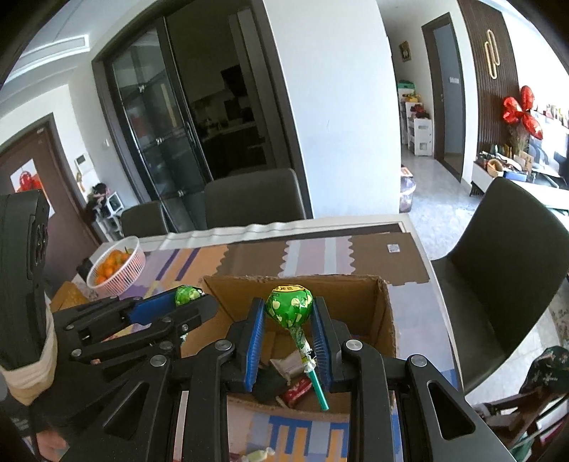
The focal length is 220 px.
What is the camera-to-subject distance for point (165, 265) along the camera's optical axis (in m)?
0.605

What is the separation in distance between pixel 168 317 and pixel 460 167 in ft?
11.125

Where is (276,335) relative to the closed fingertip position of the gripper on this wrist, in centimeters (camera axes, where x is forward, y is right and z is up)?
(22.0, -2.0, -11.7)

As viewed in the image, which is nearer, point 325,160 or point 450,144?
point 325,160

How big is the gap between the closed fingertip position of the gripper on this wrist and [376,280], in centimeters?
13.7

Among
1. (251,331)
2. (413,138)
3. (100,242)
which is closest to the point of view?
(251,331)

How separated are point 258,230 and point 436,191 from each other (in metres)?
2.237

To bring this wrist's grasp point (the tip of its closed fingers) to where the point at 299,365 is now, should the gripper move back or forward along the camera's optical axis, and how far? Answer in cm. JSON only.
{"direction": "forward", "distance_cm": 15.5}

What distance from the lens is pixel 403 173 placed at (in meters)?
1.765

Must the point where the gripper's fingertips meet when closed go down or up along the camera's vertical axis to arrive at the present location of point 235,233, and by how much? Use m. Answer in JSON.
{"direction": "up", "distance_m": 0.070}

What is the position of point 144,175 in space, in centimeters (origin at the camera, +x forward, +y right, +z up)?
(162.7, -131.0, 63.2)

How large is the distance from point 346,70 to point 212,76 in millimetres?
2880

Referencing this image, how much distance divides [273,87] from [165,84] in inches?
33.57

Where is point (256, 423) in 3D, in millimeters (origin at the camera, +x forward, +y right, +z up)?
(240, -46, -263)

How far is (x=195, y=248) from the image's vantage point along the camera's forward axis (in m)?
0.638

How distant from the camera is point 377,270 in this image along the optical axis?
0.424 metres

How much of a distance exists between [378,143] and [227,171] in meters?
2.892

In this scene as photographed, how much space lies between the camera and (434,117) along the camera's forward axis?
226.6 centimetres

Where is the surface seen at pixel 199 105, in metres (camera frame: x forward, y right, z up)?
(2.967, -1.510, 2.370)

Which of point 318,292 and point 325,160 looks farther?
point 325,160

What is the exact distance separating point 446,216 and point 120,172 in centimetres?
303.2

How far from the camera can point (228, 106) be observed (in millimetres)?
3010

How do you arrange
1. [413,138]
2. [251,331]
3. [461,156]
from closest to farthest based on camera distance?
[251,331]
[461,156]
[413,138]

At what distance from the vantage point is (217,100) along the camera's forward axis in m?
2.922

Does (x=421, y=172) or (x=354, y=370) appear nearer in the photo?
(x=354, y=370)

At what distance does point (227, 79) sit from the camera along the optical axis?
2621 millimetres

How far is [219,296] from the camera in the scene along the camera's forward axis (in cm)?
30.6
